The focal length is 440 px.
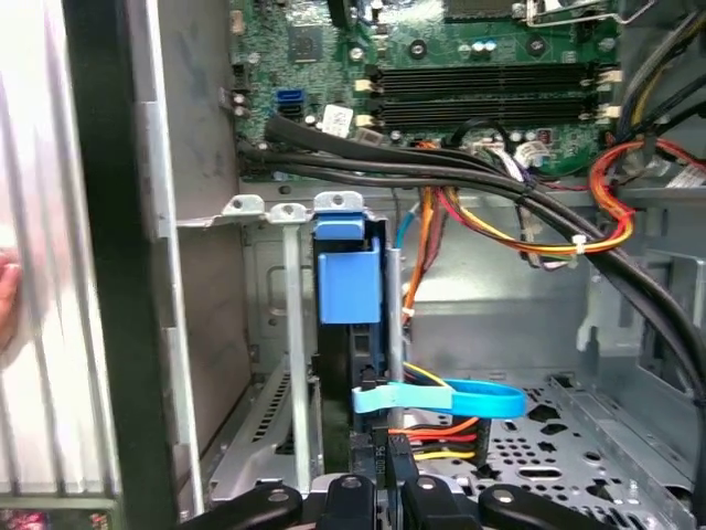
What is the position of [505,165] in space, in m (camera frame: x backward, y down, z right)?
(-0.241, -0.058, 0.085)

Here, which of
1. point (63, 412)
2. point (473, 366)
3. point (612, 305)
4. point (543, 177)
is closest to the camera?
point (612, 305)

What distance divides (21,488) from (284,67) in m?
0.394

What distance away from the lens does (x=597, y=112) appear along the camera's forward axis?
0.873 ft

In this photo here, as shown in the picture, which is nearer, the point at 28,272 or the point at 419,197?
the point at 419,197

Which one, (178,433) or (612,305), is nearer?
(178,433)

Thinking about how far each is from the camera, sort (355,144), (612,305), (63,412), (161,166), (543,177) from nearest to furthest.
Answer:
1. (161,166)
2. (355,144)
3. (612,305)
4. (543,177)
5. (63,412)

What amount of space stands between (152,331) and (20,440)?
313 mm

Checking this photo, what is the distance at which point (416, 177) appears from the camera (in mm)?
224

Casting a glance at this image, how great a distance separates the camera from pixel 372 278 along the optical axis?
0.160 meters

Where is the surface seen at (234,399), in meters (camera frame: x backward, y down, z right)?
(-0.268, 0.080, -0.073)

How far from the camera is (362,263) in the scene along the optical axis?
0.521ft

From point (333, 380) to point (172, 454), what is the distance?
0.211ft

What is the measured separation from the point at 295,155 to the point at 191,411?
137 millimetres

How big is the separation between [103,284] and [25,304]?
10.03 inches

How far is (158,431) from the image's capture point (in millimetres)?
153

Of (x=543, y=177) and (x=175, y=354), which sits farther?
(x=543, y=177)

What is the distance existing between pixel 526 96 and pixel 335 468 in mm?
244

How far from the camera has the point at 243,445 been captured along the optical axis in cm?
21.6

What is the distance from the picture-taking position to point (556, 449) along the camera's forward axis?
0.238 m

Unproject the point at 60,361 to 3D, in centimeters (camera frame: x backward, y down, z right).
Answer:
(-34.1, 7.3, -23.2)

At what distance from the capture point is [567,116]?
276 mm

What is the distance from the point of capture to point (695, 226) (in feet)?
0.696
